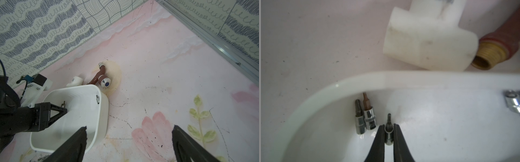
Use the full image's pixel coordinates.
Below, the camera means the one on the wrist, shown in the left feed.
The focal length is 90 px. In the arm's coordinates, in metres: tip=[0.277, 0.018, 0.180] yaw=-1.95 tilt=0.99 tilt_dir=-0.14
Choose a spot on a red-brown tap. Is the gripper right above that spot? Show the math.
Red-brown tap: pixel (102, 75)
Spot straight below the gripper: (150, 130)
Error right in the image ≈ -0.141 m
Error up in the image ≈ 0.156 m
Image right, in the arm's axes = (cos(yaw), sin(yaw)) = (cos(-1.95), sin(-1.95)) = (-0.370, -0.929)
Image up, in the arm's axes = (-sin(yaw), cos(yaw)) = (0.929, -0.370)
Move = error right * image right + error up * image up = -0.141 * (-0.370, -0.929) + 0.156 * (0.929, -0.370) = (0.197, 0.073) m
Target = tip + move = (0.277, 0.018) + (0.197, 0.073) = (0.474, 0.091) m
Distance to move = sqrt(0.197^2 + 0.073^2) = 0.210 m
Lined up (within 0.02 m)? 0.210 >= 0.02, so no
